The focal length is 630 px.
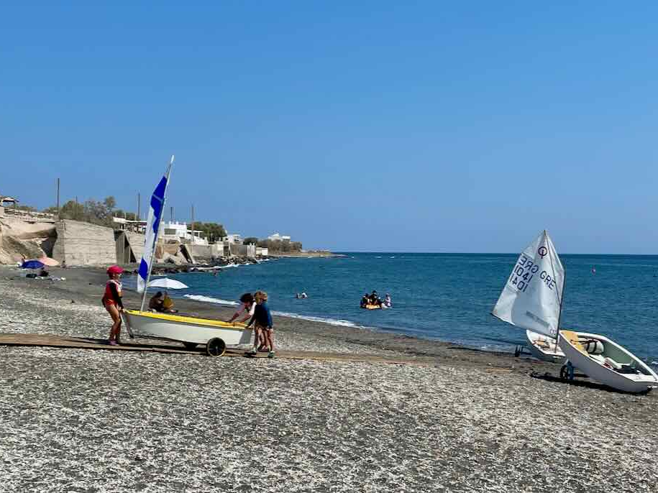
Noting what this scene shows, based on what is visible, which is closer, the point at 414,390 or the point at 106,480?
the point at 106,480

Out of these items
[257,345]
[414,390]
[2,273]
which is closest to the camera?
[414,390]

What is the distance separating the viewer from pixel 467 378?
17.2 m

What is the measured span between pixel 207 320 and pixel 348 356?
4.70 metres

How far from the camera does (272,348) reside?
17006 millimetres

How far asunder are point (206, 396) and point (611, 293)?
74.4m

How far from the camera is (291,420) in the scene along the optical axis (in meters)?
11.1

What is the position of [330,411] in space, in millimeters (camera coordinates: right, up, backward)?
(27, -3144, -11953)

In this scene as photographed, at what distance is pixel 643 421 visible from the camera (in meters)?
14.3

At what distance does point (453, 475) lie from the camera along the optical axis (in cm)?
916

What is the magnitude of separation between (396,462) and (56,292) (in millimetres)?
37490

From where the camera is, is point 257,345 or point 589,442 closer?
point 589,442

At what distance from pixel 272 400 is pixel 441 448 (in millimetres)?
3532

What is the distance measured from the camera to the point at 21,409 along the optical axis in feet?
33.2

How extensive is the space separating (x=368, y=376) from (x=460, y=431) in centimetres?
460

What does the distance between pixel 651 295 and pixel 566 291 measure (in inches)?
373

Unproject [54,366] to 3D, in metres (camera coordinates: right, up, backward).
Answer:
(-5.81, -2.55, -13.24)

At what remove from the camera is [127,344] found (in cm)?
1683

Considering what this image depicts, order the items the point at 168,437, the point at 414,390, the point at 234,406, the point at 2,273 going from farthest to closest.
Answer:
the point at 2,273 > the point at 414,390 > the point at 234,406 > the point at 168,437

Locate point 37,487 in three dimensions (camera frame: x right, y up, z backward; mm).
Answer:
(-3384, -2804, -7271)

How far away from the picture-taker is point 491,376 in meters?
18.0

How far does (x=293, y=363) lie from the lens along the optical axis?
54.3 ft

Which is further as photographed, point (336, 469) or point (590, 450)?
point (590, 450)
